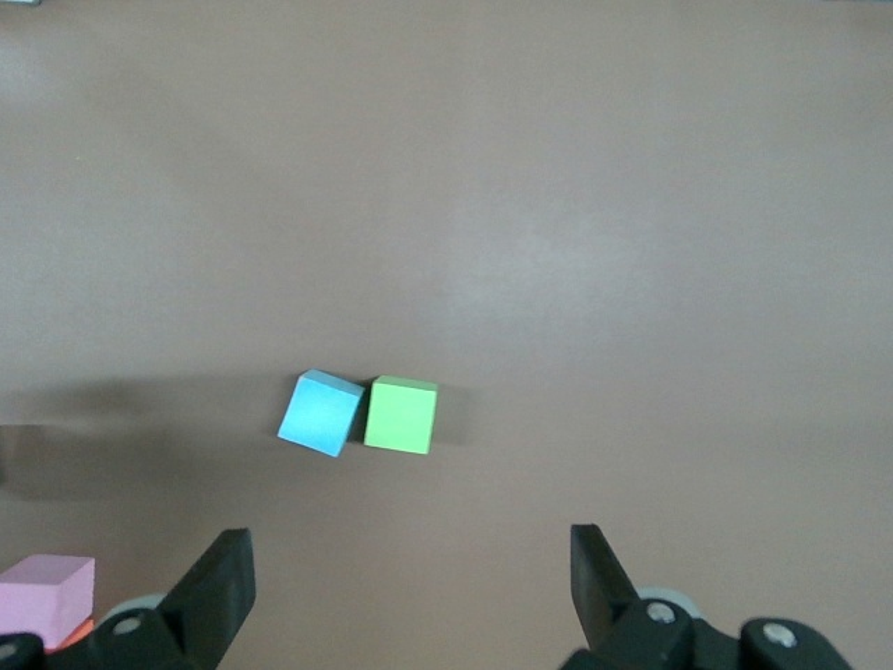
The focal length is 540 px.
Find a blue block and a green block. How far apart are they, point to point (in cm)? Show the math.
Blue block: pixel (321, 412), depth ≈ 50.3 cm
Green block: pixel (405, 404), depth ≈ 50.5 cm
Gap in the image plane ≈ 7.8 cm
Depth gap = 50.5 − 50.3 = 0.2 cm
Total distance = √(gap in the image plane² + depth gap²) = √(7.8² + 0.2²) = 7.8 cm
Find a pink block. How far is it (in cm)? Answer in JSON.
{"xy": [45, 589], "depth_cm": 50.3}
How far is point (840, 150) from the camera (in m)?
0.576
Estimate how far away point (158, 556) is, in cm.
56.2
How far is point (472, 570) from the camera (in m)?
0.579
